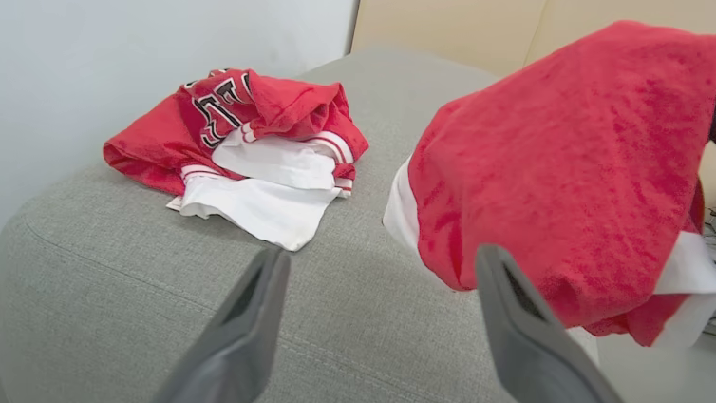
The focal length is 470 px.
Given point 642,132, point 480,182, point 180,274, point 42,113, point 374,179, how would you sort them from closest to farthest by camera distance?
point 642,132 → point 480,182 → point 180,274 → point 374,179 → point 42,113

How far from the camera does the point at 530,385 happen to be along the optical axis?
7.4 centimetres

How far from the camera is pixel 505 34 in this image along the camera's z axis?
143.5 cm

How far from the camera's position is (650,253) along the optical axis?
0.551ft

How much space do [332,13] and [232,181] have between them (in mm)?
1123

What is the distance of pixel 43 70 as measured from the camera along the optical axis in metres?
0.619

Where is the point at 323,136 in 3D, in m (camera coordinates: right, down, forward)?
(-0.033, -0.062, 0.449)

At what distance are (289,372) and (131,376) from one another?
13.2 centimetres

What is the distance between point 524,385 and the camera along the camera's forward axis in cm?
7.6

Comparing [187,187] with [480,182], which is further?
[187,187]

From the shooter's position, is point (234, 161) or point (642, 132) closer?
point (642, 132)

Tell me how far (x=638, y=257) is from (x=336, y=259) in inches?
10.02

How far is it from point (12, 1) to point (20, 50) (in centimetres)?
5.8

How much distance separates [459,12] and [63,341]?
139.8 cm

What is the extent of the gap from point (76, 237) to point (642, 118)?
0.407 meters

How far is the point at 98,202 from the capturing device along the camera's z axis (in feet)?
1.339

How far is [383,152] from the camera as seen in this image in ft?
1.818

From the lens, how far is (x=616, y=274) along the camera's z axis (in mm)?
169

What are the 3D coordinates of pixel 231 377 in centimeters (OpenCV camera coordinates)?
(-2.1, 2.9, 7.5)

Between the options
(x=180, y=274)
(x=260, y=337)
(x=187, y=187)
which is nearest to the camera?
(x=260, y=337)

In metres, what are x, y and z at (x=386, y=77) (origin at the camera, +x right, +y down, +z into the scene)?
(0.049, -0.215, 0.811)

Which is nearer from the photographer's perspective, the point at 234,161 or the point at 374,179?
the point at 234,161

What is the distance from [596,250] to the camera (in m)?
0.173
